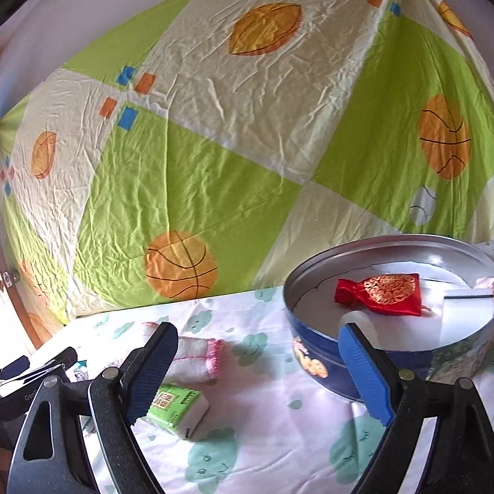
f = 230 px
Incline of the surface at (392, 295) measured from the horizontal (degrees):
34°
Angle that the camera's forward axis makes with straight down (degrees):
77°
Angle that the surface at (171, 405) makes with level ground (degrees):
1°
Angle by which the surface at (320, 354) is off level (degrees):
89°
